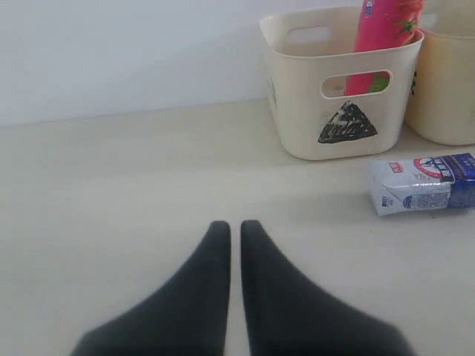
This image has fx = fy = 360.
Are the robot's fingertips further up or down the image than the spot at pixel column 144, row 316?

Up.

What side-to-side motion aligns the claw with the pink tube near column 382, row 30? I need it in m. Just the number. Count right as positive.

0.162

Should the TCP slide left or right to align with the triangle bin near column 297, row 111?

right

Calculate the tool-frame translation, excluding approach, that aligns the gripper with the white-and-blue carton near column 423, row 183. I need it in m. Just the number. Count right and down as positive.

(0.177, 0.071)

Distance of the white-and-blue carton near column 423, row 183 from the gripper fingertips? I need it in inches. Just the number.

11.5

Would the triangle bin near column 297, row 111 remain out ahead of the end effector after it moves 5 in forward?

Yep.

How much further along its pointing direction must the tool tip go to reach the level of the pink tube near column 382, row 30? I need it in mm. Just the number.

338

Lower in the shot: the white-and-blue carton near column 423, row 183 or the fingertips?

The fingertips.

